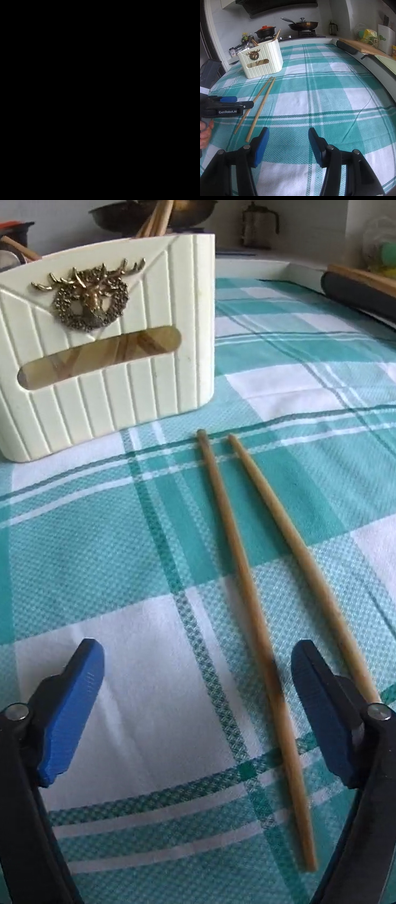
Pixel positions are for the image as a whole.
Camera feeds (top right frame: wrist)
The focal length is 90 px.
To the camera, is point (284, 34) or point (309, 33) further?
point (284, 34)

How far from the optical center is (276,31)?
1023 mm

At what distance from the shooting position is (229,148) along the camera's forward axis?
0.14 metres

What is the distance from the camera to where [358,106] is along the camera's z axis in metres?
0.18

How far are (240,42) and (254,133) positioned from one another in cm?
132.0

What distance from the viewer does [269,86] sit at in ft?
0.93

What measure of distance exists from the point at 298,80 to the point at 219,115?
0.770 feet

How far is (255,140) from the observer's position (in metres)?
0.08

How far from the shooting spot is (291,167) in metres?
0.11

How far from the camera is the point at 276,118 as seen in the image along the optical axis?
0.19m

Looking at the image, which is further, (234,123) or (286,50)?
(286,50)

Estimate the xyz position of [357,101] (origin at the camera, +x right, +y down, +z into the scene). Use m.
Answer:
(0.148, 0.007, 0.194)

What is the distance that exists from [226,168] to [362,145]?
0.630ft

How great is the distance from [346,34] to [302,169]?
110.0 cm

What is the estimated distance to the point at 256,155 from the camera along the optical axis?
0.06m

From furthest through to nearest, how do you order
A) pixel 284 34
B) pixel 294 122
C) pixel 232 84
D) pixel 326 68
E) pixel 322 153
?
pixel 284 34 → pixel 232 84 → pixel 326 68 → pixel 294 122 → pixel 322 153

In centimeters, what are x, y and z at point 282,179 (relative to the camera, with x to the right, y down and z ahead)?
(-2.0, 12.2, 9.7)
